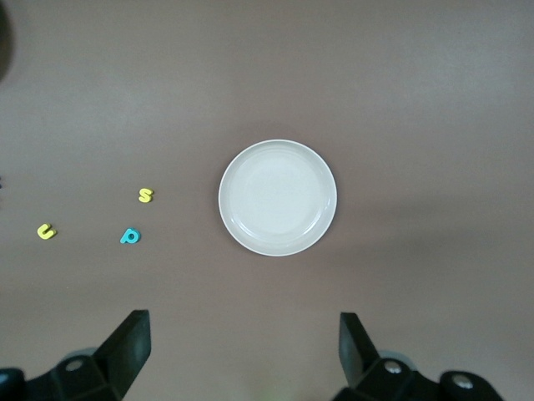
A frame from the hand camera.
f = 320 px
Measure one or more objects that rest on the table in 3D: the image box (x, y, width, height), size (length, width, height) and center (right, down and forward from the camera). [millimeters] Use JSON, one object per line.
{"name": "white plate", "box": [219, 140, 118, 116], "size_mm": [194, 193, 16], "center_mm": [18, -3, 556]}

